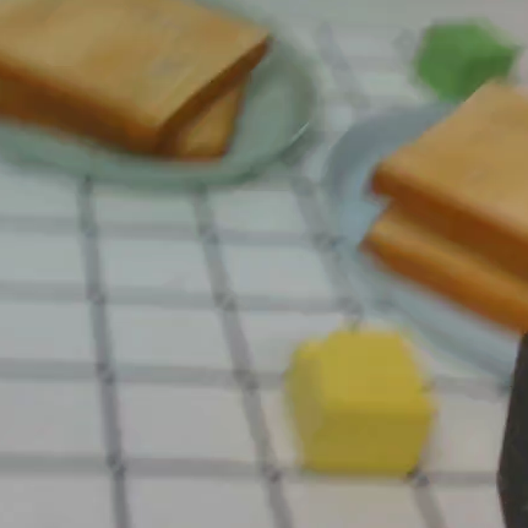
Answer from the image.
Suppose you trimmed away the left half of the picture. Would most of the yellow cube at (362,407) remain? yes
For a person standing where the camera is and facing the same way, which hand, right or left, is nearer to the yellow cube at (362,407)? right
